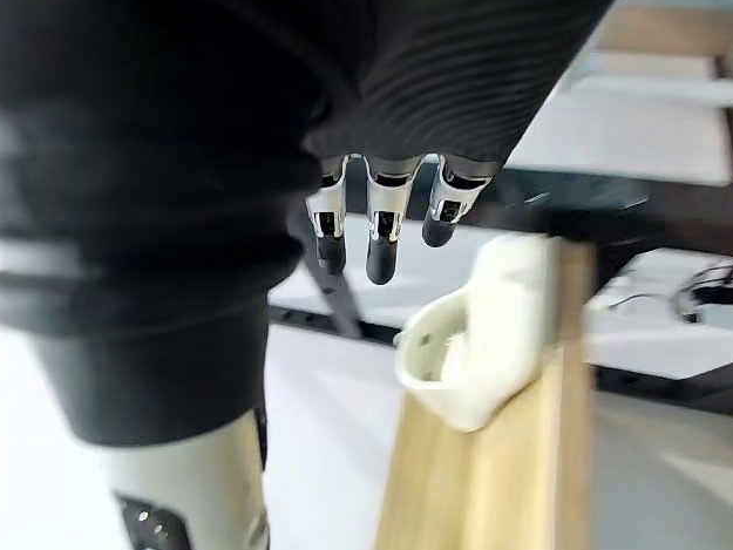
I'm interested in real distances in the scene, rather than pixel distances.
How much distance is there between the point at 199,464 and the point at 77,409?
0.019m

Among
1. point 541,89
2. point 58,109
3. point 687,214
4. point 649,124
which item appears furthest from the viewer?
point 649,124

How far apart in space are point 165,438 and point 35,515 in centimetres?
58.7

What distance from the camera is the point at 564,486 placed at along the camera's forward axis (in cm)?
15.3

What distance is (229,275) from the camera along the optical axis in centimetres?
4.8

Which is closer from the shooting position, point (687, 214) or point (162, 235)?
point (162, 235)

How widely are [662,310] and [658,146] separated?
100 millimetres

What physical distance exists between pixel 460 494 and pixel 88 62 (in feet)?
1.194

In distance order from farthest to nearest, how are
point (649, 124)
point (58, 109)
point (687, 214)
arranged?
point (649, 124) > point (687, 214) > point (58, 109)

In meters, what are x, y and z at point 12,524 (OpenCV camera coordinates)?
(-0.447, 0.314, 0.399)

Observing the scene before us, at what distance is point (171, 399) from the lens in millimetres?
48

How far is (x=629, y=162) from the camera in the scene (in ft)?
0.599

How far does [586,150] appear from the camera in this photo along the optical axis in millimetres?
190

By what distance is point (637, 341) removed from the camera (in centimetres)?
27.0

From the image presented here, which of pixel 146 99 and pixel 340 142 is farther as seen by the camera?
pixel 340 142

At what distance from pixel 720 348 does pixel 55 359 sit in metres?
0.352

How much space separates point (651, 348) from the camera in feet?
0.902

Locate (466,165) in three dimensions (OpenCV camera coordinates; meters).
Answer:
(0.028, -0.030, 0.101)

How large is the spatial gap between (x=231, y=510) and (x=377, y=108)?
73 millimetres

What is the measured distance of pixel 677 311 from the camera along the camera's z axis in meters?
0.216

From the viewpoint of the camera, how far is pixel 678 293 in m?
0.198

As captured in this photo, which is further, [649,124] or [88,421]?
[649,124]

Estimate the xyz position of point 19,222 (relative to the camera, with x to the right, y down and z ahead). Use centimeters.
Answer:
(-3.9, -0.6, 3.8)
